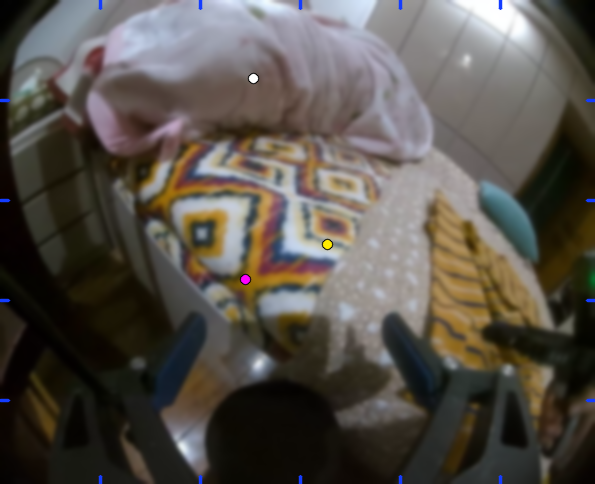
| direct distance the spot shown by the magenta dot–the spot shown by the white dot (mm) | 259 |
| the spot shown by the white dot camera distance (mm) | 240 |
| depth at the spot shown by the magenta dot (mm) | 185 |
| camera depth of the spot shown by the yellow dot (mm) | 219 |
